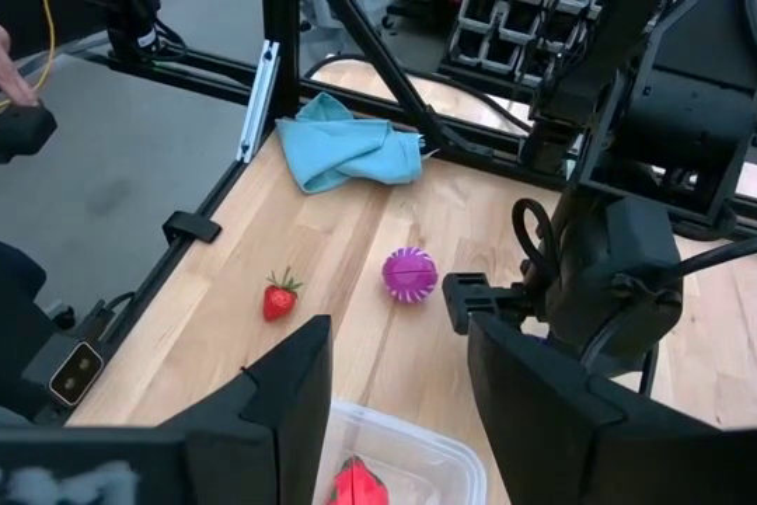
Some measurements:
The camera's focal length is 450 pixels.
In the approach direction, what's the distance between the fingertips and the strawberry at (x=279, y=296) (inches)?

That'd be 12 inches.

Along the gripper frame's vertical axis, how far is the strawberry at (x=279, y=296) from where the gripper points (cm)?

It's 13 centimeters down.

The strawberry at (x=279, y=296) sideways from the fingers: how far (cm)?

About 8 centimeters left.

